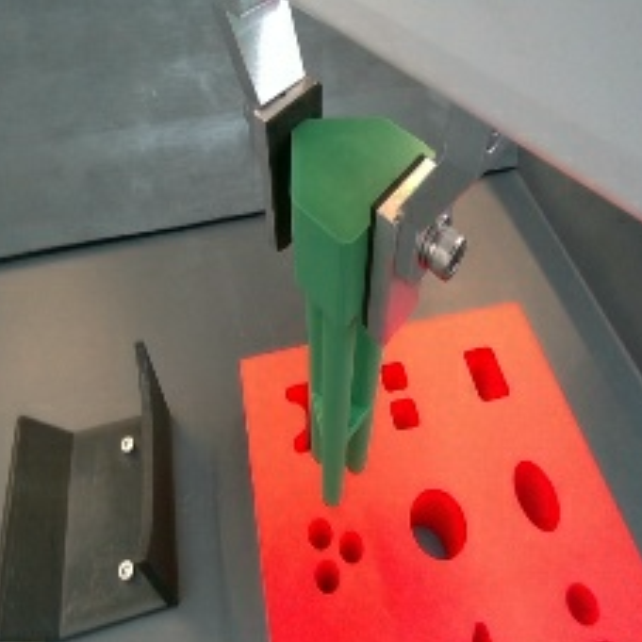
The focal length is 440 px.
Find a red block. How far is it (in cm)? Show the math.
Pixel: (527, 572)
Endpoints: (262, 548), (614, 510)
Apparent size = √((614 - 262)² + (548 - 510)²) = 354 px
Actual size ≈ 22.6 cm
Distance = focal length · actual size / apparent size = 440 · 22.6 / 354 = 28.1 cm
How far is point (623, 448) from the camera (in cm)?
36.0
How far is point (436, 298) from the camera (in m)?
0.43
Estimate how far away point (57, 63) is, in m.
0.44
